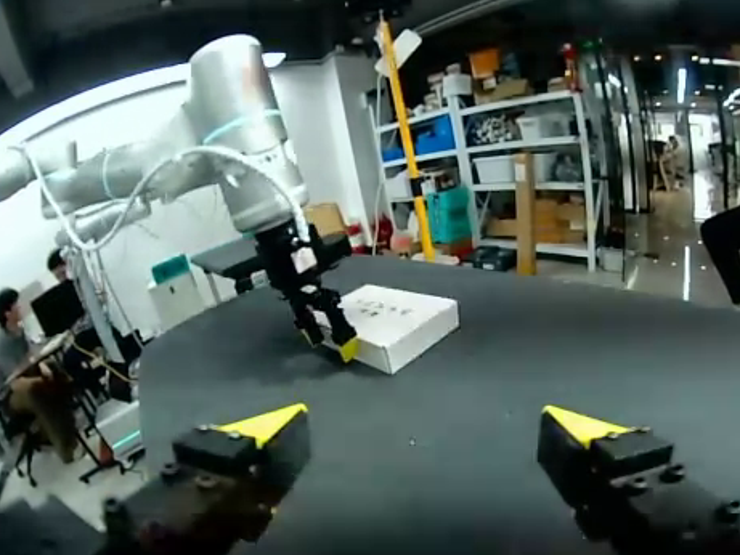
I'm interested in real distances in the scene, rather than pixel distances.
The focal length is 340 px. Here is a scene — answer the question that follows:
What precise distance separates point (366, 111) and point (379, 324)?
3.842 m

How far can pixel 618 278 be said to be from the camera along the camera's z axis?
1.978 metres

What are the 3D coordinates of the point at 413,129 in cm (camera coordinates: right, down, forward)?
(43.6, -163.3, 342.5)

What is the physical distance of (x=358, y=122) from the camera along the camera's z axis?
144.77 inches

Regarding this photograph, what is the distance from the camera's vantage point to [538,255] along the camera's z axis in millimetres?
2694

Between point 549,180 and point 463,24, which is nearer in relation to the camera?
point 549,180

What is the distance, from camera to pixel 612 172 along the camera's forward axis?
2.103 m

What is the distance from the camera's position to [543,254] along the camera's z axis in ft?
8.802

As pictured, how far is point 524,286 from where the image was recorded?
22.48 inches

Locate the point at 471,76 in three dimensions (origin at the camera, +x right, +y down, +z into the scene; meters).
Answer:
(0.878, -1.901, 2.640)

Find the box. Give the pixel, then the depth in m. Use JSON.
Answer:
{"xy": [400, 324], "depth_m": 0.448}

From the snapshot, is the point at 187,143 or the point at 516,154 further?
the point at 516,154

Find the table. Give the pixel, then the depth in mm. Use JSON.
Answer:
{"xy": [525, 352], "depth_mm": 386}

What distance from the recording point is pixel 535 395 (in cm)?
30.8

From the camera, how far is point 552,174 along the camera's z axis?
7.603ft

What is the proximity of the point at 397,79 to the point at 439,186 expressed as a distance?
1.902m

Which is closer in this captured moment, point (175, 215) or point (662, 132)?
point (175, 215)

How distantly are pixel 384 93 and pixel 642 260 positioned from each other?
3274mm

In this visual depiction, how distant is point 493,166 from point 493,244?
2.438 ft
